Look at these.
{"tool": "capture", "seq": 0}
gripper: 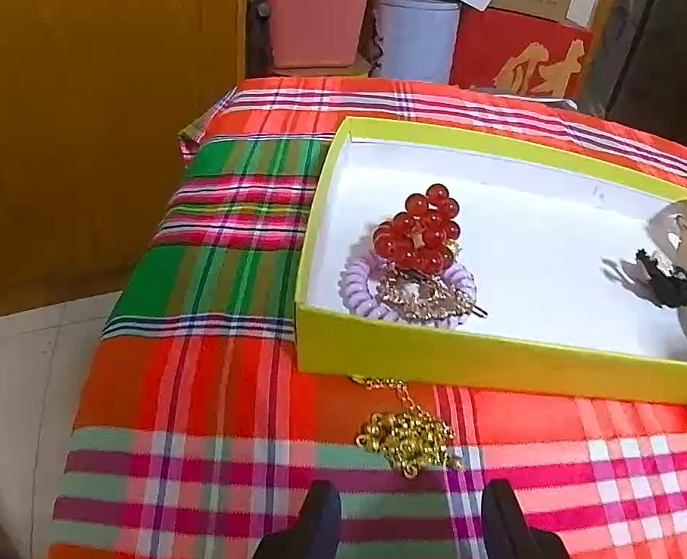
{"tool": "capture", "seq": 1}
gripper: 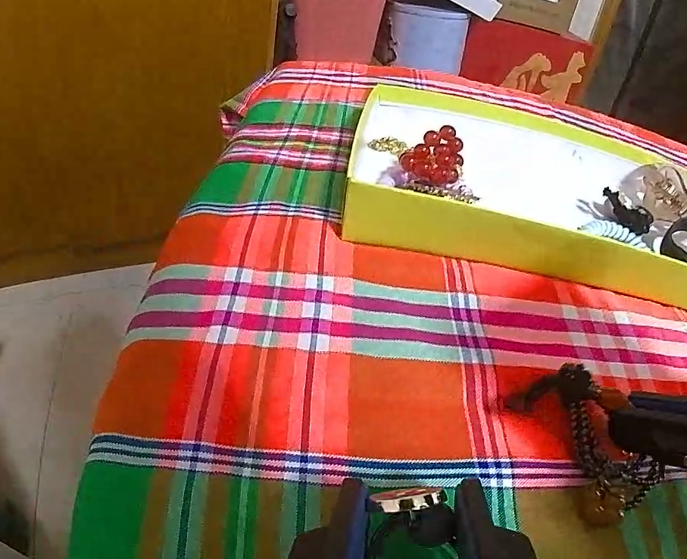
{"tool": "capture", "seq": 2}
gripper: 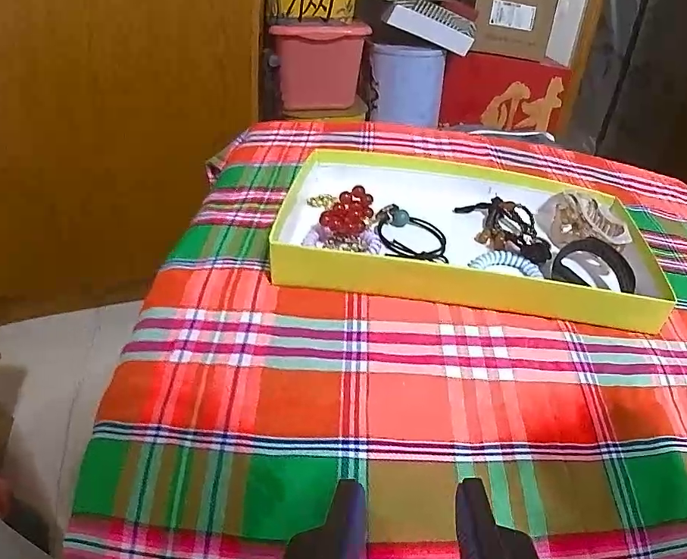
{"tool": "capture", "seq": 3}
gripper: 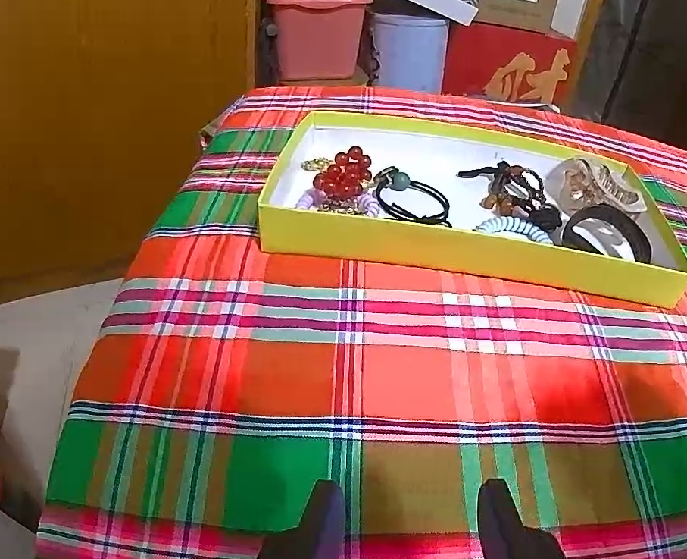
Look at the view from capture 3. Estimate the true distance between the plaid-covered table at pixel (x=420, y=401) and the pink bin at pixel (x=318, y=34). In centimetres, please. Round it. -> 93 cm.
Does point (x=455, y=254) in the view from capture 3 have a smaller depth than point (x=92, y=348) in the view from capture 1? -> Yes.
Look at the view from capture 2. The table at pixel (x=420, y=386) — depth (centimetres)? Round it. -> 24 cm.
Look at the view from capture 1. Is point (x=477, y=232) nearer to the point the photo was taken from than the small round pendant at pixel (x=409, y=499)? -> No.
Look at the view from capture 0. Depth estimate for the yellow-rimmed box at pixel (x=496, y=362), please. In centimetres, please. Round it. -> 15 cm.
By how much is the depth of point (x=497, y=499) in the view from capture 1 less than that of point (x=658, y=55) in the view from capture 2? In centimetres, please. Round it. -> 136 cm.
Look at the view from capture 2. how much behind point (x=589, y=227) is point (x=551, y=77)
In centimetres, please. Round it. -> 85 cm.
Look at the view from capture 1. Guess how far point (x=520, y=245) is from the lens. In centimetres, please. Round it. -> 21 cm.
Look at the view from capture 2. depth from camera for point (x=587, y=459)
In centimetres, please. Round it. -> 21 cm.
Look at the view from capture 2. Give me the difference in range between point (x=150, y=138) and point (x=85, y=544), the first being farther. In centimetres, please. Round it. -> 61 cm.
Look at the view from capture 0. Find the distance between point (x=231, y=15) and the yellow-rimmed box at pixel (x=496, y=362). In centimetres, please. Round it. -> 61 cm.
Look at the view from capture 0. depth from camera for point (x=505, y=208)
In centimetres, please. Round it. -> 25 cm.
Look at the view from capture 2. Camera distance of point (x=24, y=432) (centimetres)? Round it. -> 75 cm.
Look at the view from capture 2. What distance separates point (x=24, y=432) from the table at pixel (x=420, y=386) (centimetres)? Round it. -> 89 cm.
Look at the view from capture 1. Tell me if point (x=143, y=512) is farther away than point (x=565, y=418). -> No.
